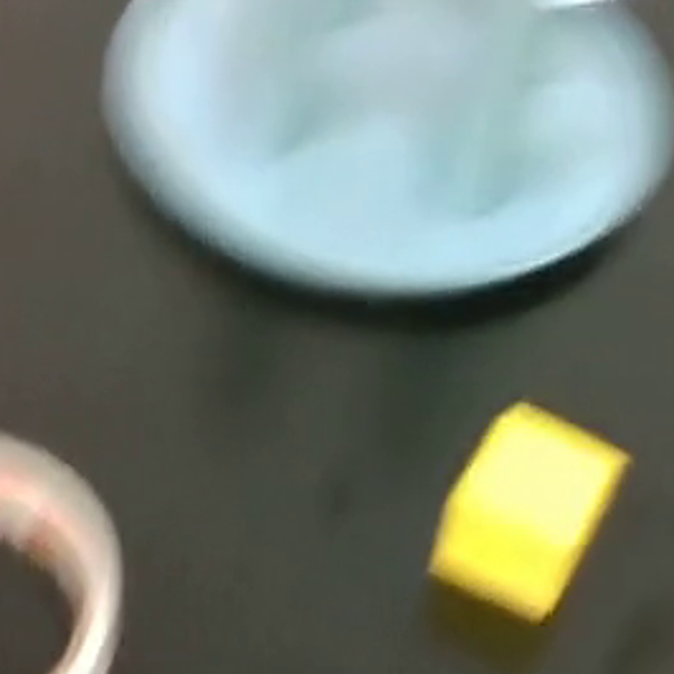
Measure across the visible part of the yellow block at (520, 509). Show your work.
True size ≈ 3.4 cm
Opposite edges: (459, 479), (586, 542)
Apparent size = √((586 − 459)² + (542 − 479)²) = 142 px
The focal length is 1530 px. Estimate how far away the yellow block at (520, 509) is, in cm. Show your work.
Depth = focal length × true size / apparent size = 1530 × 3.4 / 142 = 36.6 cm
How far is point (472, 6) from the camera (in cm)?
51.0
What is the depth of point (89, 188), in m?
0.442
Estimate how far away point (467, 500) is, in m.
0.369
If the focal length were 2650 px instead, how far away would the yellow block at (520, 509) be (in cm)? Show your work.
Depth = focal length × true size / apparent size = 2650 × 3.4 / 142 = 63.5 cm
